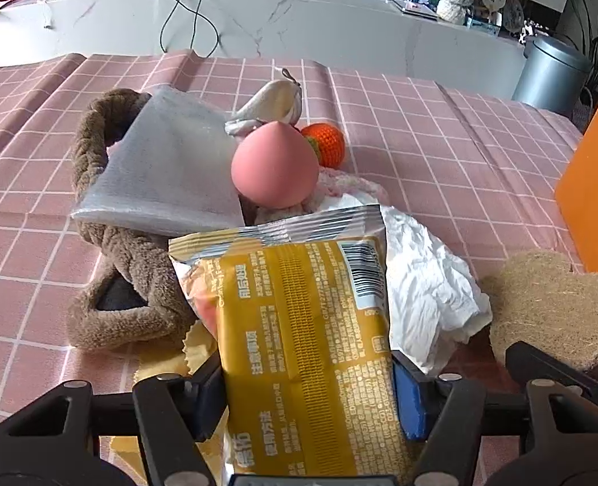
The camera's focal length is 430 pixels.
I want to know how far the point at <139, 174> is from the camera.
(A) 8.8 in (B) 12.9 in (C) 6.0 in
A
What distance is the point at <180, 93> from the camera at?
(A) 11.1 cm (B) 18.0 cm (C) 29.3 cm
C
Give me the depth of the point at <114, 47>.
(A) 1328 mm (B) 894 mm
A
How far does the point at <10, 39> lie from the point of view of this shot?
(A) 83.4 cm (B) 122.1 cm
B
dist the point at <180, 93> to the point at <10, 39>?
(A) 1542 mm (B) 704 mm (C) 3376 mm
A
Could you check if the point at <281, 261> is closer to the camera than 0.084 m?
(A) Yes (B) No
B
